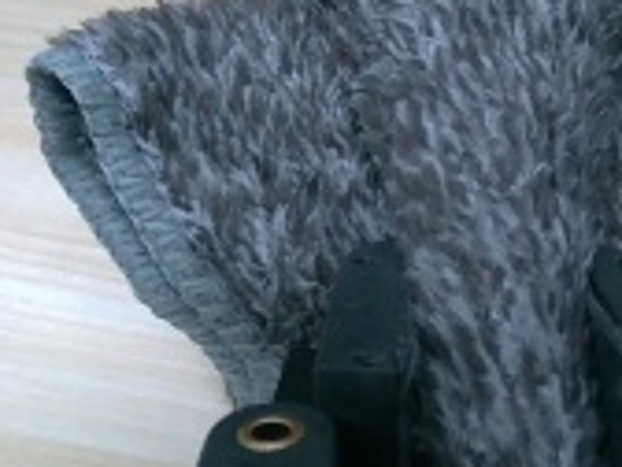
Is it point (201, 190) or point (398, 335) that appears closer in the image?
point (398, 335)

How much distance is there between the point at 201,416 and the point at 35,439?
0.113ft

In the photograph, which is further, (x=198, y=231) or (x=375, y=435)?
(x=198, y=231)

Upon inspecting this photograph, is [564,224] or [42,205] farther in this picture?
[42,205]

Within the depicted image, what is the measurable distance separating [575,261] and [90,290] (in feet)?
0.438

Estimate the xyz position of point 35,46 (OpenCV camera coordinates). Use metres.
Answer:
(-0.080, -0.055, 0.249)

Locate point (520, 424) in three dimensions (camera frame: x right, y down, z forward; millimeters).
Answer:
(22, 20, 82)

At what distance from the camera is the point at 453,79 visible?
0.105 metres

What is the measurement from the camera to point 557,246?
9.2cm

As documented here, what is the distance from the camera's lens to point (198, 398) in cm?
17.9

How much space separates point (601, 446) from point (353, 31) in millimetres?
68

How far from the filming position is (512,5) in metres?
0.112

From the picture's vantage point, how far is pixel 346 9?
0.121m

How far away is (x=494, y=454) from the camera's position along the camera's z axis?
81mm

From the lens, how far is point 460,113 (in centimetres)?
10.2

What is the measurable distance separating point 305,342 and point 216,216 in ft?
0.066

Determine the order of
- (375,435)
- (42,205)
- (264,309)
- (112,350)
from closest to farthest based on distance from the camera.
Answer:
(375,435)
(264,309)
(112,350)
(42,205)

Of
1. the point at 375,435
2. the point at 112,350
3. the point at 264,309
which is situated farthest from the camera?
the point at 112,350

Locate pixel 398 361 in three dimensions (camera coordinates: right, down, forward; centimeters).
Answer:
(0.8, 1.2, 7.5)

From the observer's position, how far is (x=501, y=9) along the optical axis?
11.1 centimetres

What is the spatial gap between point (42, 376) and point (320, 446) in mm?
130

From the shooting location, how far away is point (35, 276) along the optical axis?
0.200 metres
